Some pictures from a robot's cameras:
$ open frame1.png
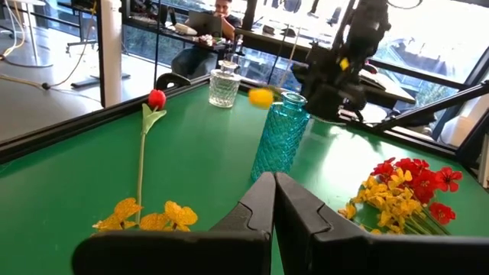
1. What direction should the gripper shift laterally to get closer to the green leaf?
Left
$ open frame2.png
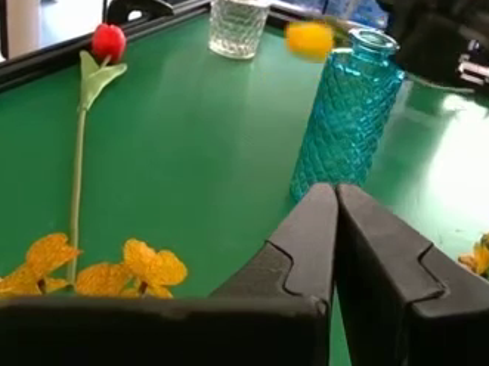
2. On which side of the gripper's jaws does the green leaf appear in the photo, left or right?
Left
